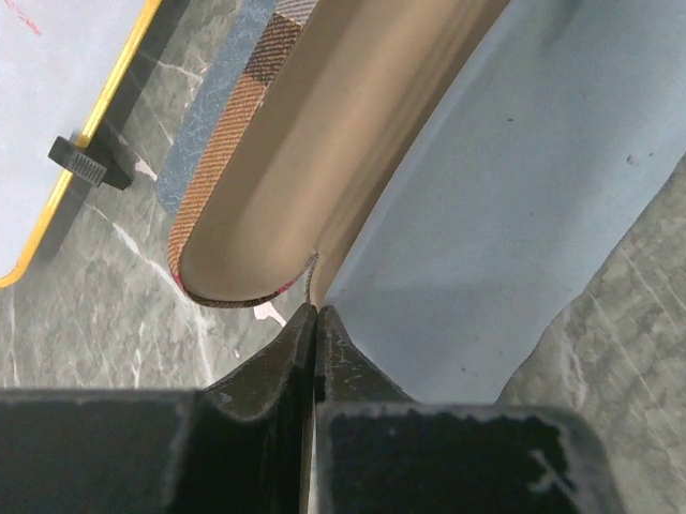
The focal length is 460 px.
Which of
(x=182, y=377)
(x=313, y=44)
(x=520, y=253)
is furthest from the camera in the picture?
(x=182, y=377)

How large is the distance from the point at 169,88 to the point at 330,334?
20.7cm

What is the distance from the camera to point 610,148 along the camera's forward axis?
13.8 centimetres

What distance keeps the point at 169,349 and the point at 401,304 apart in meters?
0.14

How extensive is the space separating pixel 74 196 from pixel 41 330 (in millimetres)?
92

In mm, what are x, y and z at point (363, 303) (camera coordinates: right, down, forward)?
(7, 16, 158)

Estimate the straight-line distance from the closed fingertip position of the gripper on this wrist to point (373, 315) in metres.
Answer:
0.02

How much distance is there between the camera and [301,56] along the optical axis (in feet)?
0.40

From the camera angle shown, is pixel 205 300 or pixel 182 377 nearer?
pixel 205 300

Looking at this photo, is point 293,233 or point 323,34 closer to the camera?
point 323,34

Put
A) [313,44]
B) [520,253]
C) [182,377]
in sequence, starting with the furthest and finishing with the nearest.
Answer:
[182,377] → [520,253] → [313,44]

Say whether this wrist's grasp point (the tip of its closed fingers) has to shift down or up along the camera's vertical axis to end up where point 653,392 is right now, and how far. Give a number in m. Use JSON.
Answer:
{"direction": "down", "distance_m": 0.021}

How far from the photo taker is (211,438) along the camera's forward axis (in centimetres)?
3.8

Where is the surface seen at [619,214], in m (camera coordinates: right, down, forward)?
(0.083, -0.013, 0.139)

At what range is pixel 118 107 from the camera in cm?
28.2

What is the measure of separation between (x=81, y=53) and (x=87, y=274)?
0.13m

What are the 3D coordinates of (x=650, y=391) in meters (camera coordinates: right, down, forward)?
(0.089, 0.039, 0.133)

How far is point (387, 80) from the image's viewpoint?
153 mm

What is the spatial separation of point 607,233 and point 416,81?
0.08m

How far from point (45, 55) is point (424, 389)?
9.69 inches

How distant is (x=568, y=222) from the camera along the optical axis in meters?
0.14

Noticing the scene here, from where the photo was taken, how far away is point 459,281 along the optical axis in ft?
0.50

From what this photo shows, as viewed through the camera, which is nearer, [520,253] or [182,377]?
[520,253]

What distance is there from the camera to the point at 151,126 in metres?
0.26

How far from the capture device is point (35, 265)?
0.31 metres

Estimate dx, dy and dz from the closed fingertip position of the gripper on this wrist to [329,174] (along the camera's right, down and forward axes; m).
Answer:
(0.003, -0.047, 0.012)

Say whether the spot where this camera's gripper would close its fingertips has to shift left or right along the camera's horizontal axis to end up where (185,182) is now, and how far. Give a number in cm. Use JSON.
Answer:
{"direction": "left", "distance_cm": 5.8}
